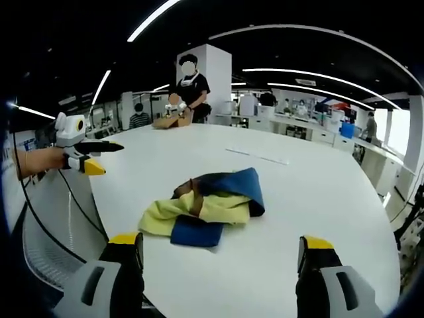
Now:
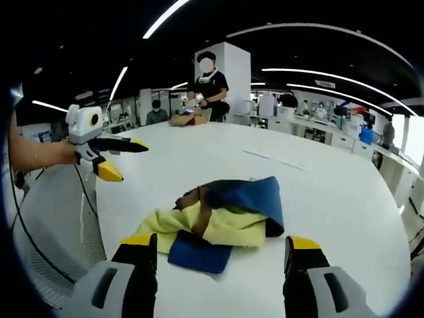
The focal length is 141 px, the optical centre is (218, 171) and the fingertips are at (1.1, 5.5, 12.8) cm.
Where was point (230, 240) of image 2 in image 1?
[221, 217]
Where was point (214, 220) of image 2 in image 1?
[207, 203]
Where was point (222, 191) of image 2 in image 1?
[211, 181]
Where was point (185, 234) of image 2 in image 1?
[183, 217]
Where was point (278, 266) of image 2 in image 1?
[263, 240]
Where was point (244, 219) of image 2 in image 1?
[231, 200]
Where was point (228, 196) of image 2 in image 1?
[215, 184]
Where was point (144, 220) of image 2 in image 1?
[146, 211]
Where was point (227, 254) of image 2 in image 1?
[220, 229]
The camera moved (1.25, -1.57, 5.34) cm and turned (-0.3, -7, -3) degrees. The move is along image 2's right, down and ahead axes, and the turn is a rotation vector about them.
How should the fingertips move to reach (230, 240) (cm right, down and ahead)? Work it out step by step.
Same point in image 1: (221, 217)
Lens distortion: too large to triangulate
Depth by eye ≈ 17.9 cm
Right of the camera ≈ 1.7 cm
Down from the camera ≈ 9.6 cm
From the fingertips = (right, down, depth) - fingertips = (1.7, 9.6, 17.9) - (1.1, 5.5, 12.8) = (0.6, 4.1, 5.1) cm
Between the fingers? no
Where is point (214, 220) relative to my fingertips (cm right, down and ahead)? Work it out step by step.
Same point in image 1: (207, 203)
Lens distortion: too large to triangulate
Depth by eye ≈ 19.8 cm
Right of the camera ≈ -0.5 cm
Down from the camera ≈ 7.2 cm
From the fingertips = (right, down, depth) - fingertips = (-0.5, 7.2, 19.8) - (1.1, 5.5, 12.8) = (-1.6, 1.7, 7.0) cm
Between the fingers? no
